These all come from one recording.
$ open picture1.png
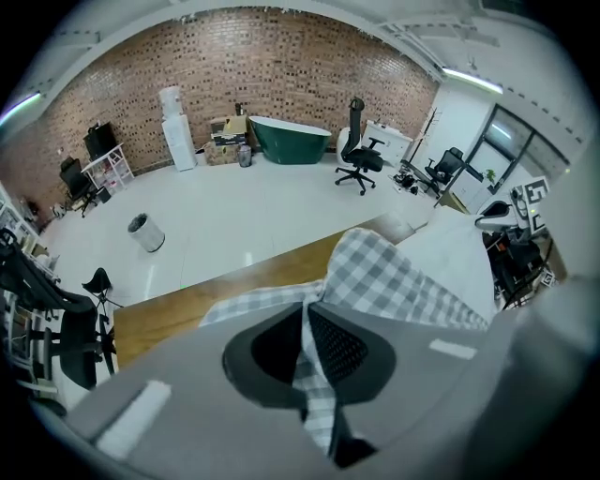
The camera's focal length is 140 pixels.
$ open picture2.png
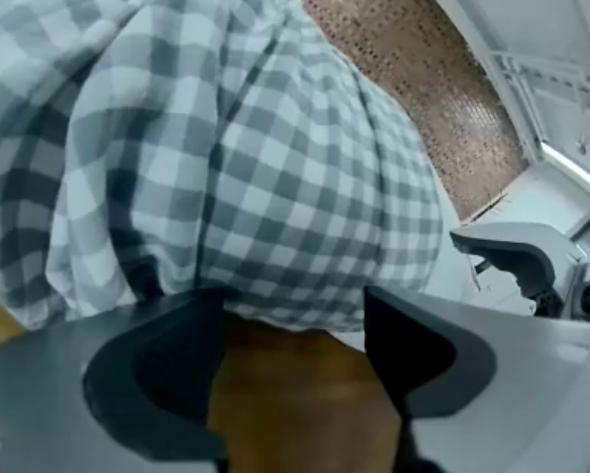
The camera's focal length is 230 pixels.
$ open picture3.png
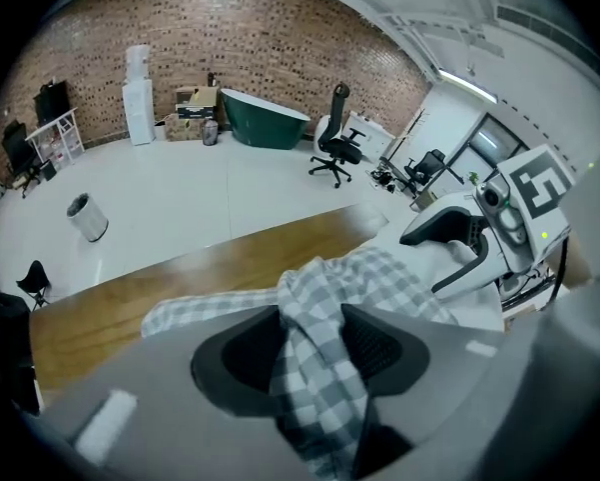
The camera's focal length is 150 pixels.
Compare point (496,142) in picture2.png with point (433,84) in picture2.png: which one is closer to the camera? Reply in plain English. Point (433,84) in picture2.png, I think.
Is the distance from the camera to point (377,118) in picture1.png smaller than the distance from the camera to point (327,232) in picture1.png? no
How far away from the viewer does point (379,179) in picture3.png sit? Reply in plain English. Approximately 260 cm.
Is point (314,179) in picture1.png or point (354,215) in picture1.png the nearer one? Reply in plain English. I'd say point (354,215) in picture1.png.
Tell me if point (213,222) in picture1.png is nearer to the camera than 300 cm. yes
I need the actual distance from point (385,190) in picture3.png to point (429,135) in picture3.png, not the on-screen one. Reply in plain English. Looks like 238 cm.
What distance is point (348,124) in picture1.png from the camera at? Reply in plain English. Its depth is about 242 cm.
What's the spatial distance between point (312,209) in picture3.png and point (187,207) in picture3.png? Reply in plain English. The distance is about 115 cm.
